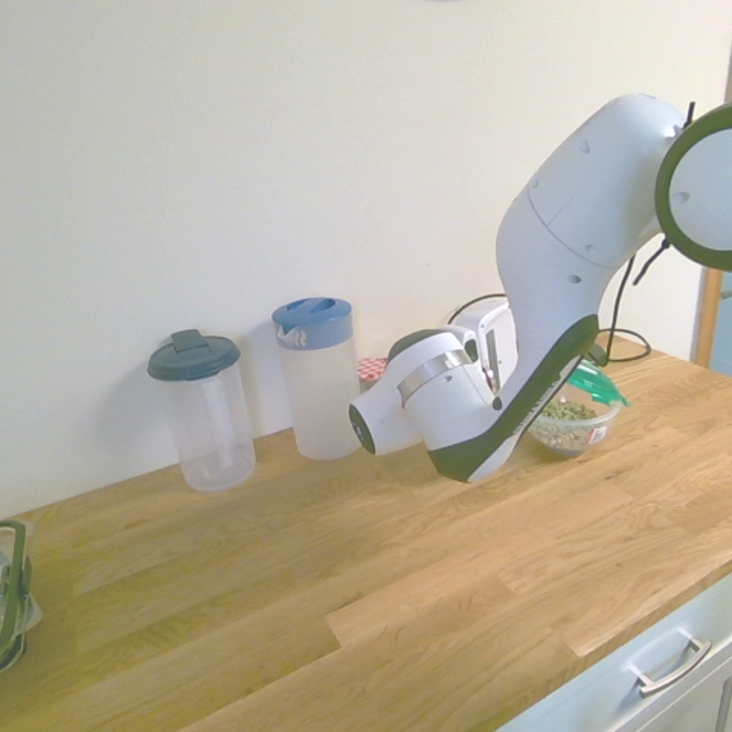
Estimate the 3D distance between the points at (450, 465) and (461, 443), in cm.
2.9
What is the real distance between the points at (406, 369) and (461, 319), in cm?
17.3
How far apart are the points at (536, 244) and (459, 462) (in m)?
0.251
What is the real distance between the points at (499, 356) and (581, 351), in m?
0.285
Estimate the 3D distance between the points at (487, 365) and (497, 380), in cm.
3.1
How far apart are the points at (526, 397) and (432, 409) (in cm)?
12.1
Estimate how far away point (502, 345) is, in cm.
82.5
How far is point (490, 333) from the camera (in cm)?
80.7
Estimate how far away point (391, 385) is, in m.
0.688
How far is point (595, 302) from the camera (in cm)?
53.0
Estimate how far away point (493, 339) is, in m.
0.813
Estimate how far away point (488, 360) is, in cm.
81.9
